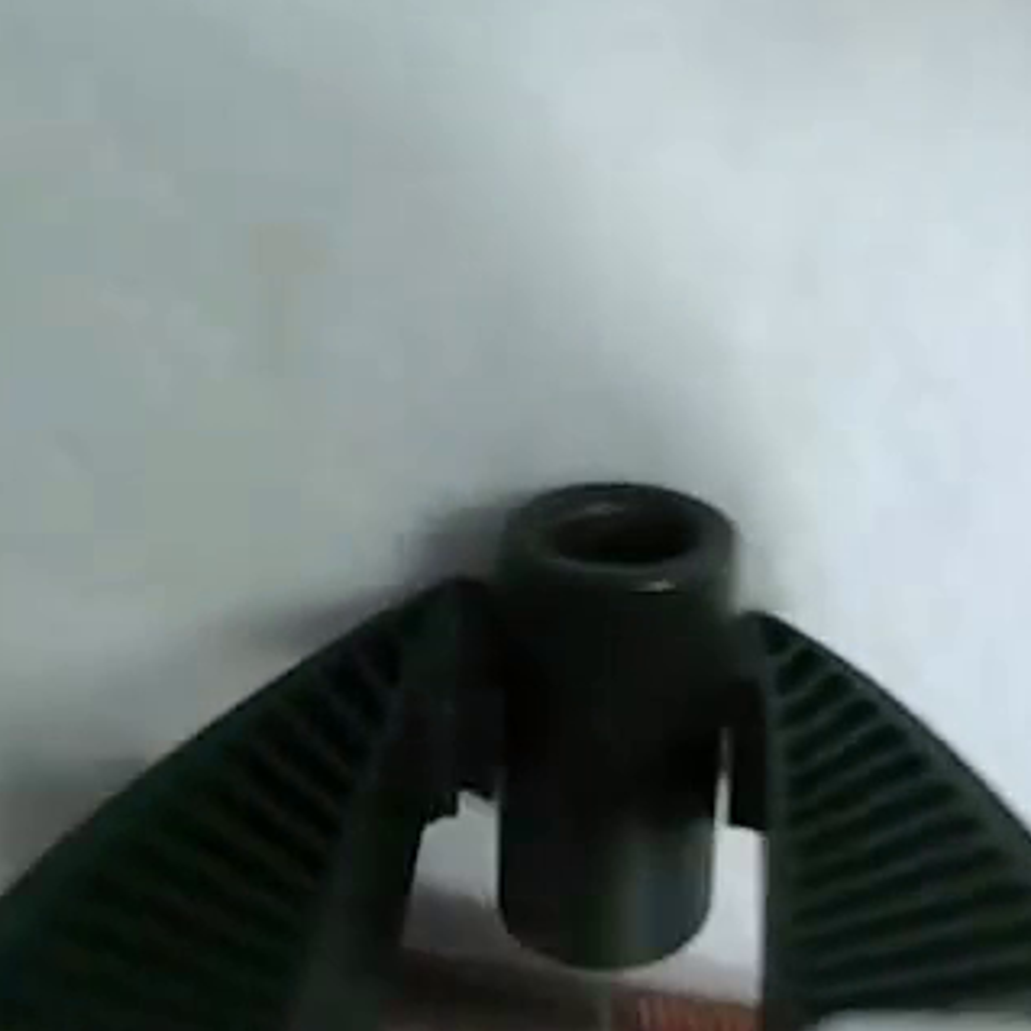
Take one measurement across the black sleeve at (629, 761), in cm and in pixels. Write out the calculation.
Actual span ≈ 4.2 cm
Edge pixels: (625, 482), (633, 964)
Span in the image = √((633 - 625)² + (964 - 482)²) = 482 px
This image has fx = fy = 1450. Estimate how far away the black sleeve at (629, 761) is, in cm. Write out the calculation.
Depth = focal length × actual span / span in the image = 1450 × 4.2 / 482 = 12.6 cm
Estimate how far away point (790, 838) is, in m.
0.097
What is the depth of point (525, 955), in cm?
14.7
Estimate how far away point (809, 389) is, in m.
0.131
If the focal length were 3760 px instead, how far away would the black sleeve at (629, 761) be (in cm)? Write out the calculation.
Depth = focal length × actual span / span in the image = 3760 × 4.2 / 482 = 32.8 cm
